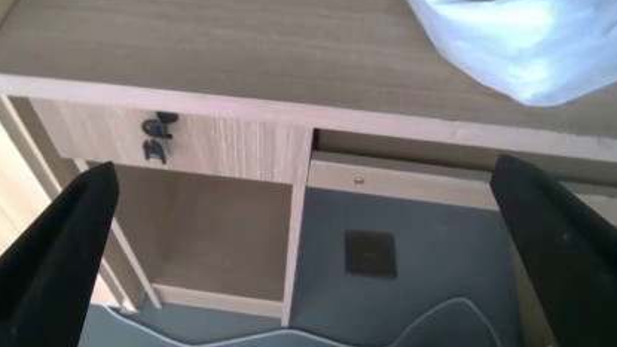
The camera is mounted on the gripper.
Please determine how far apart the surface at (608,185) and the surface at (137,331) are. Approximately 84.5 centimeters
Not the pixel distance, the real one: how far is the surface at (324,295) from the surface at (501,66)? Approximately 73.9 centimeters
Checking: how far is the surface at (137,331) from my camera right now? Approximately 96.9 centimeters
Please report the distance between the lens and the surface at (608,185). Approximately 54.0 centimeters
